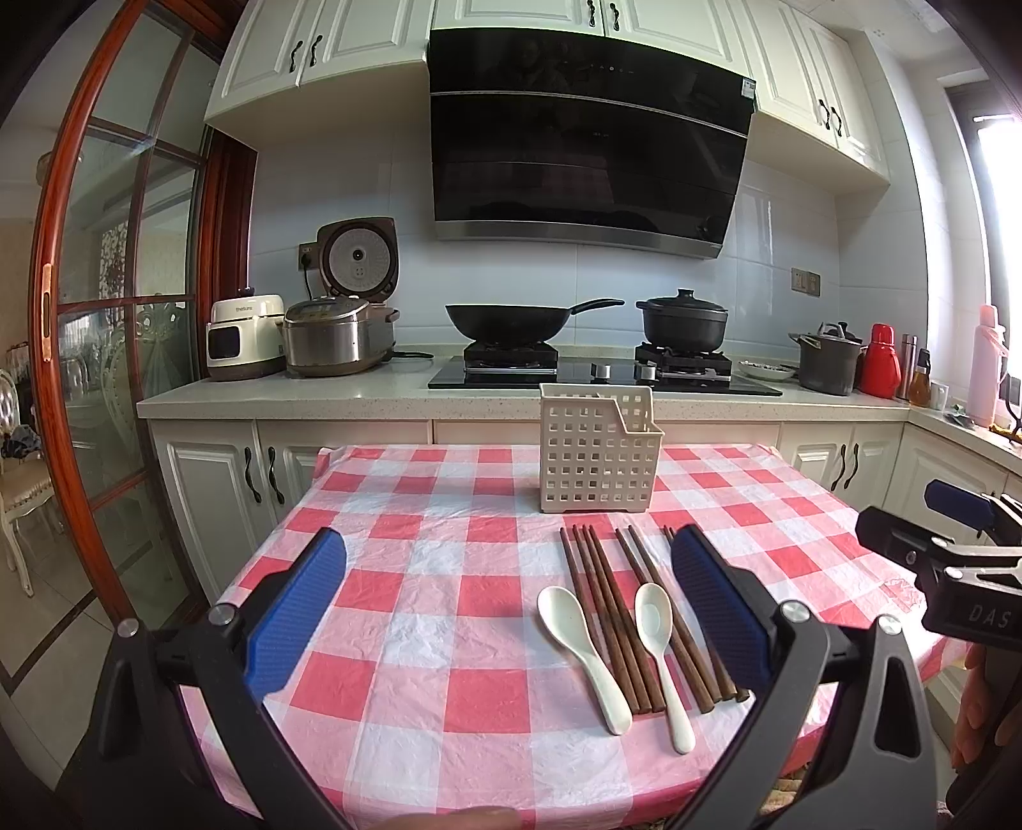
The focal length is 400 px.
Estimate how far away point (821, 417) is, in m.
0.70
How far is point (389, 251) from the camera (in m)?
1.04
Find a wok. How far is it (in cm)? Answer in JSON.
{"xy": [505, 327], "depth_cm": 85.2}
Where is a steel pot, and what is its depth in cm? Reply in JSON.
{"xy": [828, 361], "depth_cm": 80.6}
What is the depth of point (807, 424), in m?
0.73
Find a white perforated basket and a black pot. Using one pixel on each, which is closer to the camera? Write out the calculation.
White perforated basket: pixel (601, 439), depth ~ 44.6 cm
Black pot: pixel (683, 324), depth ~ 86.5 cm
Depths: 44.6 < 86.5
Closer to the camera: white perforated basket
